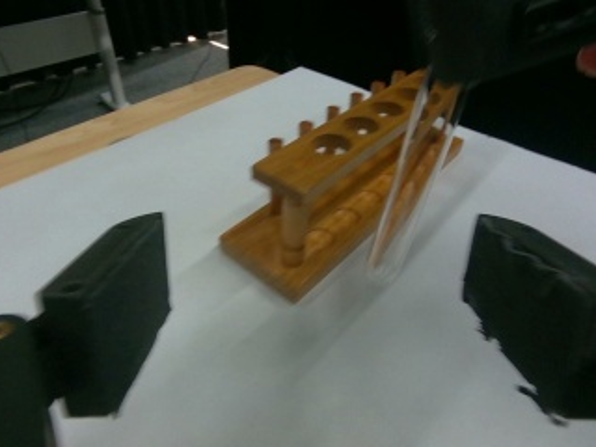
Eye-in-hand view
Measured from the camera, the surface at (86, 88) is 1852 mm away.
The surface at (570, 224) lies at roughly 318 mm from the camera.
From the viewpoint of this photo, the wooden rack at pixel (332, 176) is 206 mm away.
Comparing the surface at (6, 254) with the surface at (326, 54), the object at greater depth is the surface at (326, 54).
